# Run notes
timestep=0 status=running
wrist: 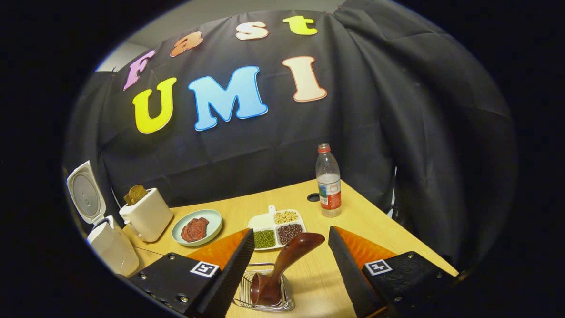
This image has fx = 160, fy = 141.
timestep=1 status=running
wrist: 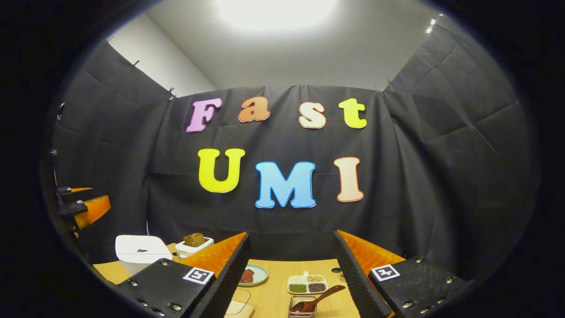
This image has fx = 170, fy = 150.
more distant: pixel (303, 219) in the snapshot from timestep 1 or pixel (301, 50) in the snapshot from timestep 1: Pixel (301, 50) in the snapshot from timestep 1.
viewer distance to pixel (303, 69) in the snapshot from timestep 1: 213.7 cm.
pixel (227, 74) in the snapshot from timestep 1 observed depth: 233.9 cm.
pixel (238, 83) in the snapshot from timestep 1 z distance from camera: 259.0 cm.
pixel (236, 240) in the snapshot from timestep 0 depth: 11.2 cm.
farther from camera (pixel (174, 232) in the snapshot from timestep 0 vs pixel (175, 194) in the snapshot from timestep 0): Pixel (175, 194) in the snapshot from timestep 0.
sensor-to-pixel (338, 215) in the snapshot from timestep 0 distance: 38.2 cm.
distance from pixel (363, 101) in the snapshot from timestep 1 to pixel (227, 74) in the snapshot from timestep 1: 232.9 cm.
